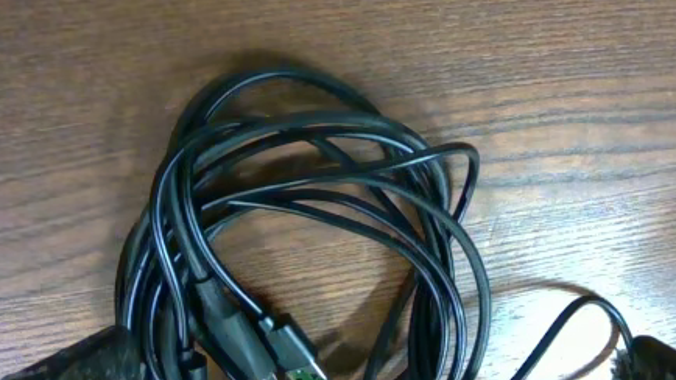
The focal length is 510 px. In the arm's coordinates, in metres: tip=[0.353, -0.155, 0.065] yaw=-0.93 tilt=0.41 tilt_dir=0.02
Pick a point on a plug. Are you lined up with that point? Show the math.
Plug: pixel (290, 344)
Going straight down, the gripper lands at: (332, 253)
Error right in the picture ≈ -0.015 m
Error up in the picture ≈ -0.026 m
Picture right, in the arm's axes = (cos(yaw), sin(yaw)) = (cos(-0.93), sin(-0.93)) = (0.598, -0.802)
Picture up, in the arm's axes = (-sin(yaw), cos(yaw)) = (0.802, 0.598)
Move = error right * picture right + error up * picture up = -0.015 * (0.598, -0.802) + (-0.026) * (0.802, 0.598) = (-0.030, -0.004) m
Goal = tip + move = (0.353, -0.155) + (-0.030, -0.004) = (0.323, -0.159) m
Distance to move = sqrt((-0.030)^2 + (-0.004)^2) = 0.030 m
Lined up (within 0.02 m)? 0.030 >= 0.02, so no
